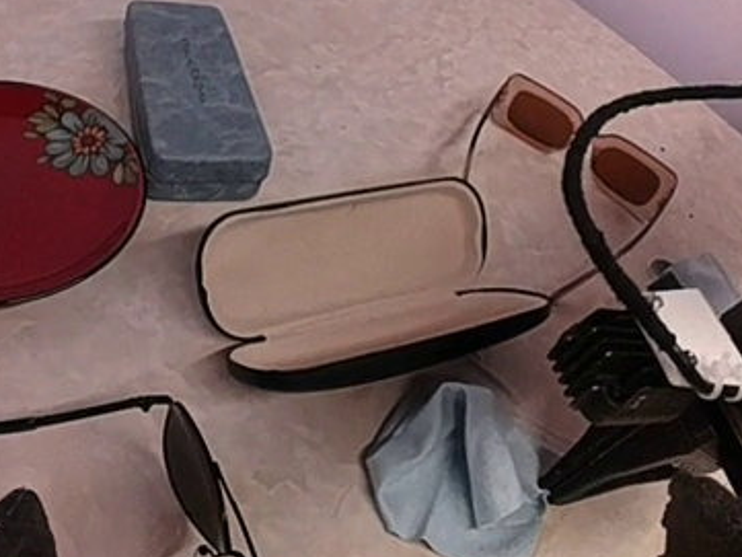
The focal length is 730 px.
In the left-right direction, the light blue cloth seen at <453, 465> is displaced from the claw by 5 cm to the right.
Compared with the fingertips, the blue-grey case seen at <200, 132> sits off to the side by 8 cm to the left.
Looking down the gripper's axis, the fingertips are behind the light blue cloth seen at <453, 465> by 16 cm.
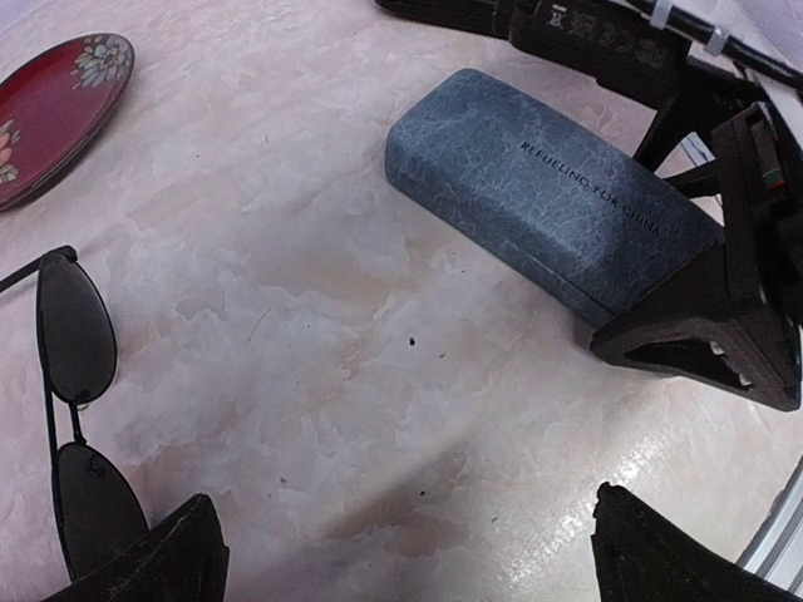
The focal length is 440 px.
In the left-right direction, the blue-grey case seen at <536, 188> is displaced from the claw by 5 cm to the right.
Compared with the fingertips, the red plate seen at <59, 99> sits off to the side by 23 cm to the left.
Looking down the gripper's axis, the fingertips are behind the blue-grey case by 10 cm.
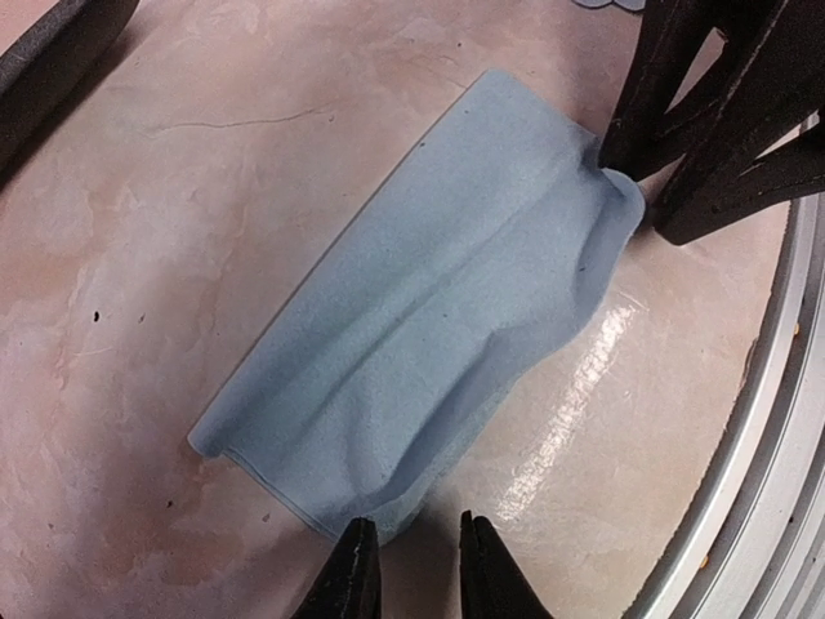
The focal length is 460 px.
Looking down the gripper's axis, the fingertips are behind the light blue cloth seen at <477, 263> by 5 cm.
